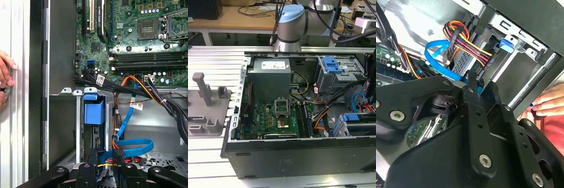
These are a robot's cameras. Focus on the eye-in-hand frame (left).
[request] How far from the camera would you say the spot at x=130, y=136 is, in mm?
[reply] 345
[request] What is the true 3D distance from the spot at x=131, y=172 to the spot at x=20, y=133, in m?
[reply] 0.390
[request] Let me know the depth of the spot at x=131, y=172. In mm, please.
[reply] 104
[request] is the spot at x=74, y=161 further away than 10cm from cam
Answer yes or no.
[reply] Yes
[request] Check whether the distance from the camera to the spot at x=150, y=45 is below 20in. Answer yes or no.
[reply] Yes
